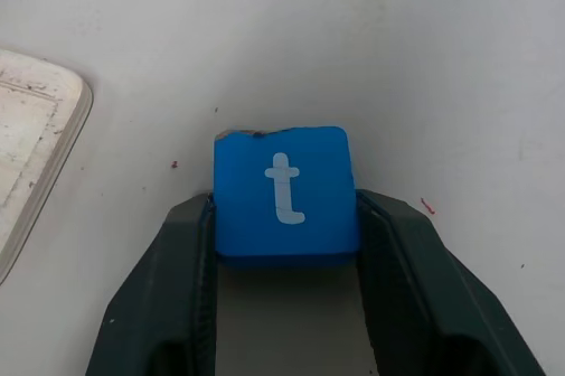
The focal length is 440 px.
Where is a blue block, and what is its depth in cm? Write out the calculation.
Location: (284, 189)
Endpoints: (215, 200), (355, 194)
Apparent size = sqrt((355 - 215)^2 + (200 - 194)^2) = 140 px
Physical size ≈ 2.9 cm
Depth = focal length * physical size / apparent size = 440 * 2.9 / 140 = 9.1 cm
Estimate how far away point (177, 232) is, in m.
0.076
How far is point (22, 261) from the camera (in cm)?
10.0
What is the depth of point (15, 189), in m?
0.103
